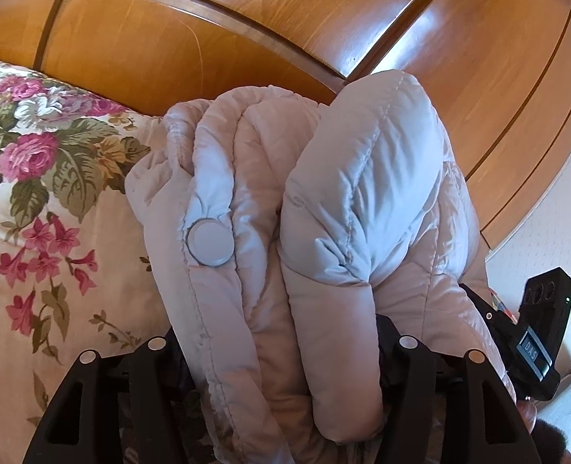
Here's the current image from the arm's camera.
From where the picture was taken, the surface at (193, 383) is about 7.1 centimetres away.
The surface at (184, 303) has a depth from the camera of 7.4 centimetres.
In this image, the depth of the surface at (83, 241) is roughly 9.9 centimetres.
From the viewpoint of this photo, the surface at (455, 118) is 34.3 centimetres away.
